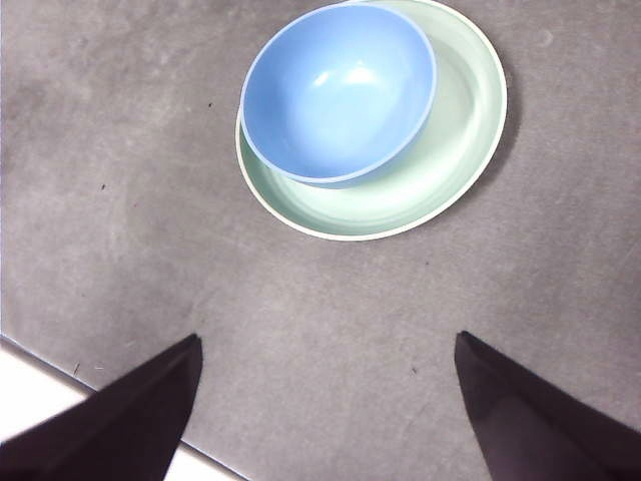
Distance from the fingertips to the blue bowl at pixel x=337, y=97: 29 cm.
The forward offset of the green plate at pixel x=453, y=150 from the gripper's fingertips along the approach axis is 23 cm.
Relative to the gripper, the green plate at pixel x=453, y=150 is on the right.
Seen from the hand camera, aiming at the green plate at pixel x=453, y=150 calls for a shift up.
